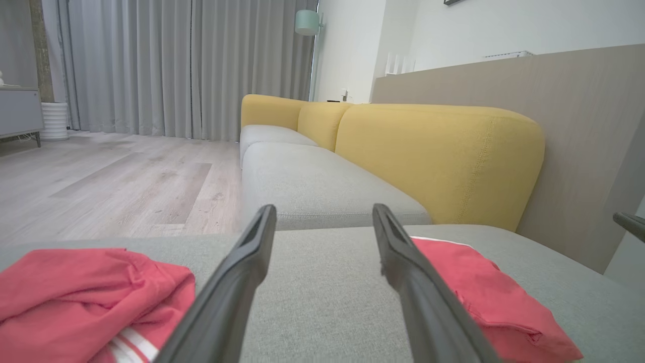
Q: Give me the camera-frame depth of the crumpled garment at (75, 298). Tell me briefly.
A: I'd say 0.19 m.
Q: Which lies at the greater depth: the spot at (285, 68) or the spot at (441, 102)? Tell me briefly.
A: Looks like the spot at (285, 68).
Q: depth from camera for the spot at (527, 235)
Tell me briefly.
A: It's 0.83 m away.
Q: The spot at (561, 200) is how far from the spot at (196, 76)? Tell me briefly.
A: 3.63 m or so.
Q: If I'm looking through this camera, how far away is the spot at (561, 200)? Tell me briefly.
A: Its depth is about 0.74 m.
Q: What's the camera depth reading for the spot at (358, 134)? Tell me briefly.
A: 1.41 m from the camera.
